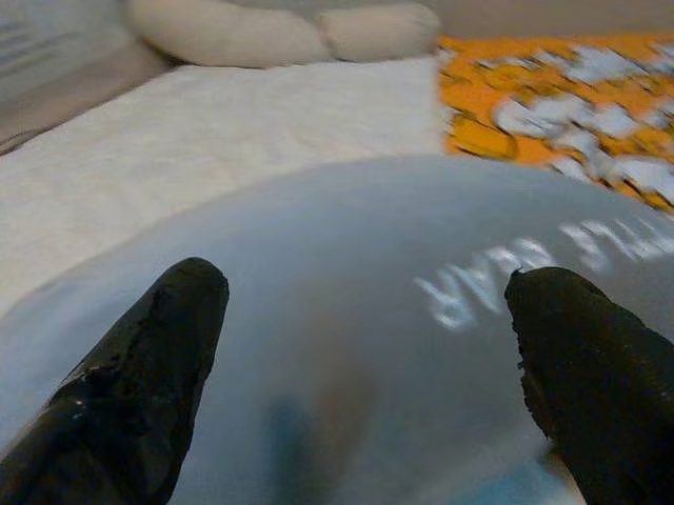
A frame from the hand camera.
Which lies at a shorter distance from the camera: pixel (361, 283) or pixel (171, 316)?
pixel (171, 316)
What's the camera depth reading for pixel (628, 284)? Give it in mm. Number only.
182
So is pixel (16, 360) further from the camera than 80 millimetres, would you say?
Yes
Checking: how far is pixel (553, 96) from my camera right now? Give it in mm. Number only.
693
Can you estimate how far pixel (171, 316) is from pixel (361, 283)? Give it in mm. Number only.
93
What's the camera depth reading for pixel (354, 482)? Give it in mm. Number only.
136
